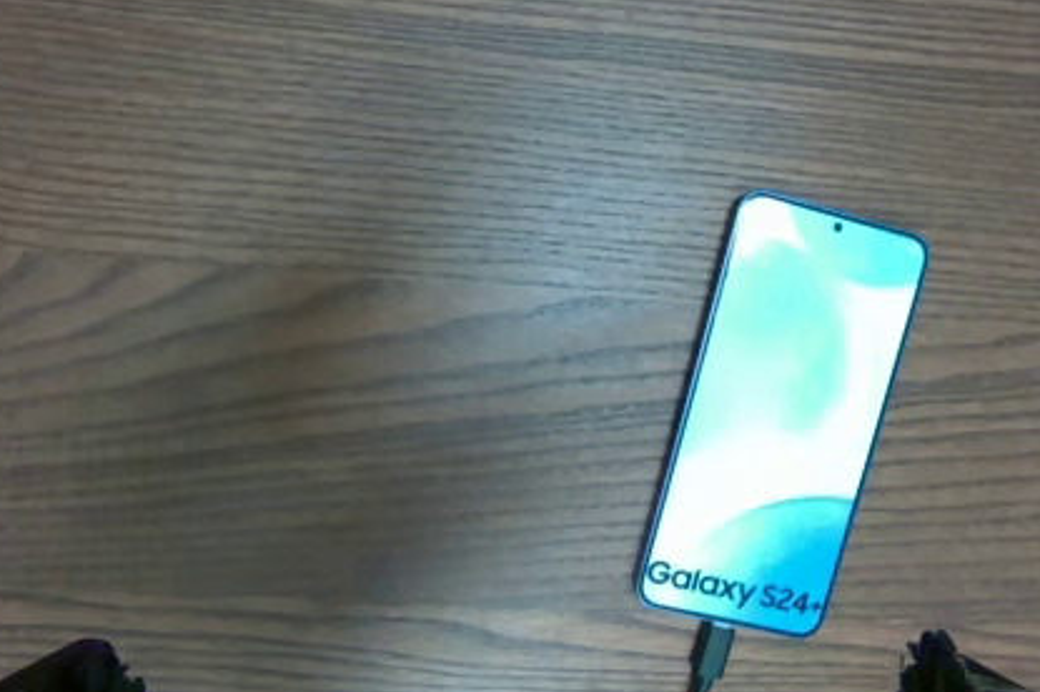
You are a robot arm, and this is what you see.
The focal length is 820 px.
Width-wise, the phone comes in at 76 mm.
Based on the photo, the length of the phone is estimated at 159 mm.
In this image, the depth of the phone is roughly 298 mm.
